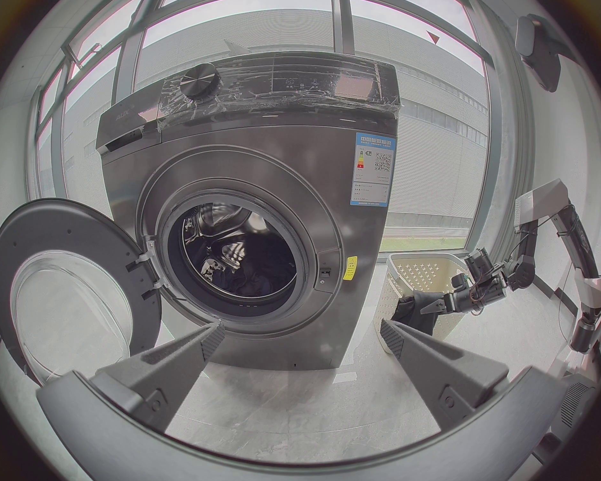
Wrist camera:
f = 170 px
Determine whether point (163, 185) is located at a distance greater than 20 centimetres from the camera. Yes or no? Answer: yes
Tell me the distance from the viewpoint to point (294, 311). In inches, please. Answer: Somewhere near 14.1 inches.
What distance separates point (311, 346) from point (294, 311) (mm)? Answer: It comes to 165 millimetres.
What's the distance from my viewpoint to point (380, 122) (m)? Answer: The camera is 0.196 metres from point (380, 122).
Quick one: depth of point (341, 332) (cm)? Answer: Looks like 39.8 centimetres.
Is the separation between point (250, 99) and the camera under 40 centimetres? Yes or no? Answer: yes
